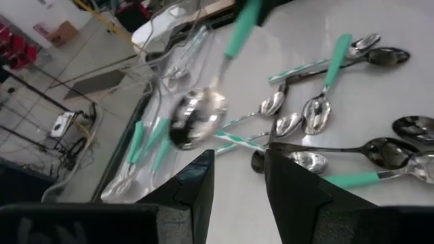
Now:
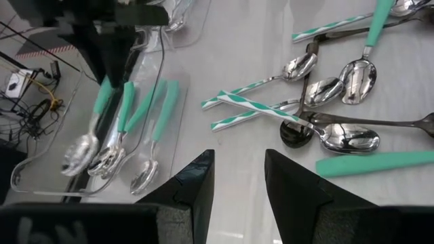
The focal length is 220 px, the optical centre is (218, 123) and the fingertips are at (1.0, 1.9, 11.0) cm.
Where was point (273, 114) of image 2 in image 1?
[246, 145]
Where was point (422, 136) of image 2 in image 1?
[364, 160]
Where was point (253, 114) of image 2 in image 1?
[232, 146]
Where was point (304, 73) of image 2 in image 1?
[274, 110]
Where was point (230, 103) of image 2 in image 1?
[214, 137]
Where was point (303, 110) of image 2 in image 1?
[272, 141]
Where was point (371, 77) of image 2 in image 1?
[327, 111]
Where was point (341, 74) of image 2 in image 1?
[304, 109]
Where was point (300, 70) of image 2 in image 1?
[271, 107]
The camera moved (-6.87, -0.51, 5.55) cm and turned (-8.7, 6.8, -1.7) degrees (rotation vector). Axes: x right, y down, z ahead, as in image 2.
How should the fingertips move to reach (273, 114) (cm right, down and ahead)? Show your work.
In image 1: (246, 145)
Lens distortion: small
Without the rotation = (246, 145) rotated by (8.7, -6.8, 1.7) degrees = (219, 112)
Shift in x = 219 - 273 = -54 px
Pixels from centre = 219 - 218 = 1 px
Depth = (focal length · move right - pixels from centre · move ahead) / shift = (220 · (-6.87) - 1 · 5.55) / (-54) = (-1511.4 - 5.55) / (-54) = -1516.95 / (-54) = 28.1 cm
Right of the camera = (x - centre x) · depth / focal length = (273 - 218) · 28.1 / 220 = 7.0 cm
Down from the camera = (y - centre y) · depth / focal length = (114 - 123) · 28.1 / 220 = -1.1 cm
Offset = (right, down, depth) - fingertips = (7.0, -1.1, 28.1) - (1.0, 1.9, 11.0) = (6.0, -3.0, 17.1) cm
Is that point where the fingertips would close? no
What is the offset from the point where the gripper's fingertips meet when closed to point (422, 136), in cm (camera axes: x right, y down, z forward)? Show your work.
In image 1: (364, 160)
Lens distortion: small
Without the rotation = (364, 160) rotated by (8.7, -6.8, 1.7) degrees = (327, 128)
Shift in x = 327 - 422 = -95 px
Pixels from centre = 327 - 218 = 109 px
Depth = (focal length · move right - pixels from centre · move ahead) / shift = (220 · (-6.87) - 109 · 5.55) / (-95) = (-1511.4 - 604.95) / (-95) = -2116.35 / (-95) = 22.3 cm
Right of the camera ≈ 20.9 cm
Down from the camera ≈ 1.3 cm
Offset = (right, down, depth) - fingertips = (20.9, 1.3, 22.3) - (1.0, 1.9, 11.0) = (19.9, -0.6, 11.3) cm
Is that point where the fingertips would close? no
